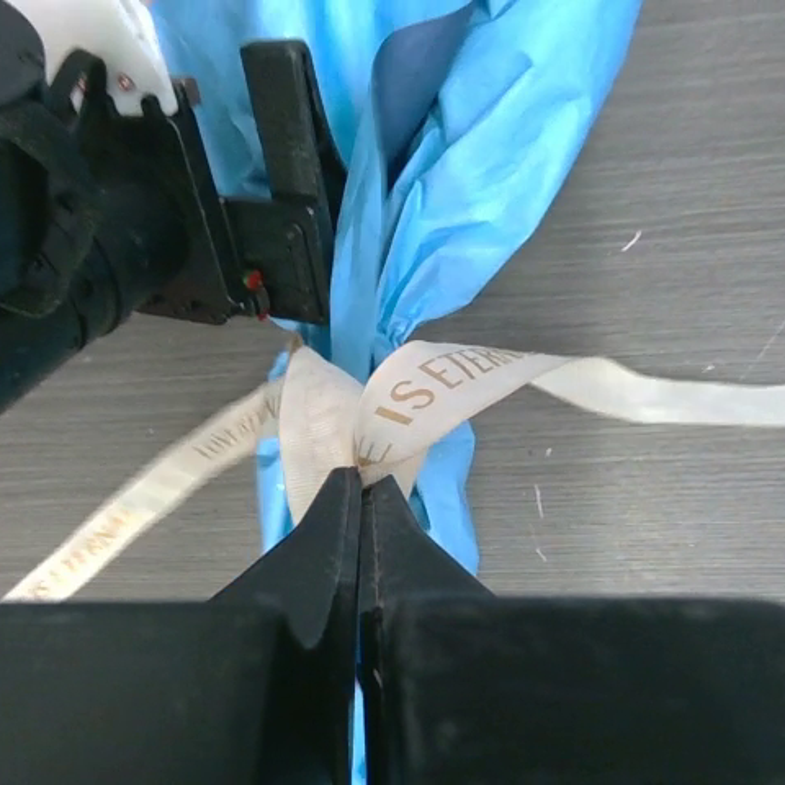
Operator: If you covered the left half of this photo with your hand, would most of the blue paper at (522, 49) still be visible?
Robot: yes
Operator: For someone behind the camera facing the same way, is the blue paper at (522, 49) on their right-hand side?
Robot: yes
